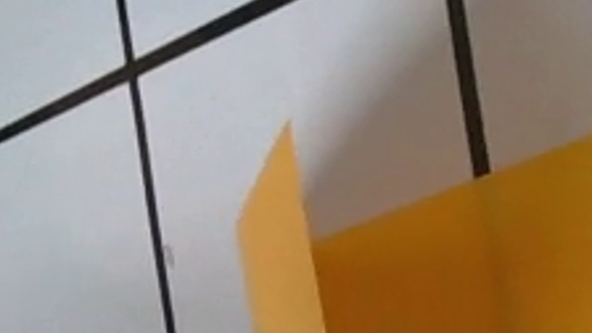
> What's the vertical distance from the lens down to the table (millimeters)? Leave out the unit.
134
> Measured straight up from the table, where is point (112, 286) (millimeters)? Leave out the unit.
0
